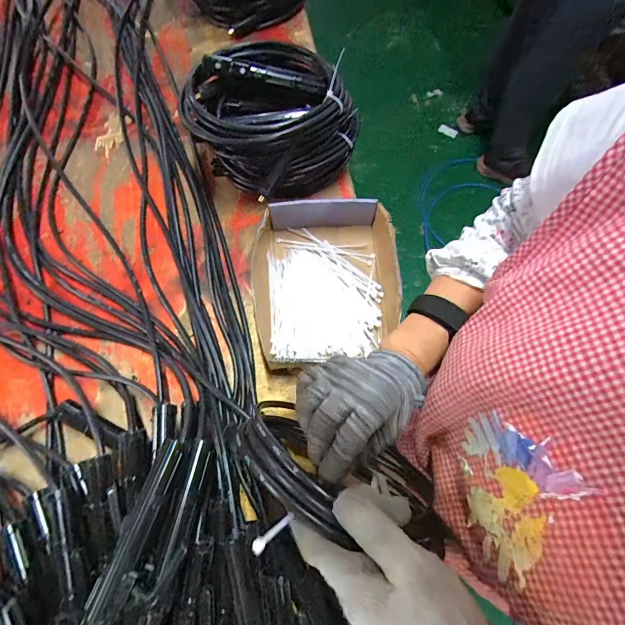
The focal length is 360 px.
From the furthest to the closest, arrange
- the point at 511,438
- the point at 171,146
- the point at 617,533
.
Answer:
the point at 171,146
the point at 511,438
the point at 617,533

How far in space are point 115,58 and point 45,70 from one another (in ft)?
0.418

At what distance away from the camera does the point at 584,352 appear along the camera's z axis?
19.1cm

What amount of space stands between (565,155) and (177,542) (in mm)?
476

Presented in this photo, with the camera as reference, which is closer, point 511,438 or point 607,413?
point 607,413

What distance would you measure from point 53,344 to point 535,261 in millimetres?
598

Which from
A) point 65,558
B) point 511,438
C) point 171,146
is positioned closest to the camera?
point 511,438

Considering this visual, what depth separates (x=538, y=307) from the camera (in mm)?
229

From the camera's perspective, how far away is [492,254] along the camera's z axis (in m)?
0.316

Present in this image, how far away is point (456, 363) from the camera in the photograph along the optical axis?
26.7cm

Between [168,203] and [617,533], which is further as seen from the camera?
[168,203]

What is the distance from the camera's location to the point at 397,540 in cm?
21.9

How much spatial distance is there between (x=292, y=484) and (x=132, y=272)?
17.26 inches

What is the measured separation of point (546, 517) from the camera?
20.6 centimetres

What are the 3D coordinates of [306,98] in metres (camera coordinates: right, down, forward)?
(-0.009, -0.333, 0.553)

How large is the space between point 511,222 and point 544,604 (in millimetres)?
277

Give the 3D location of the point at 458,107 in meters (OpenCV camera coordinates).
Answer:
(0.648, -0.908, 1.577)

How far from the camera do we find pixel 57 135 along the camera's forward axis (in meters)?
0.639

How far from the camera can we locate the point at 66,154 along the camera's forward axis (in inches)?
24.84

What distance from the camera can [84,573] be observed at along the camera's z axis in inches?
14.46

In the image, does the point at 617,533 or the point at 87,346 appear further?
the point at 87,346

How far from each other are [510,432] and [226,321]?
1.308 ft

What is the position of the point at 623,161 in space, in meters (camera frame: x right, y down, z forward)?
(0.164, -0.080, 0.187)
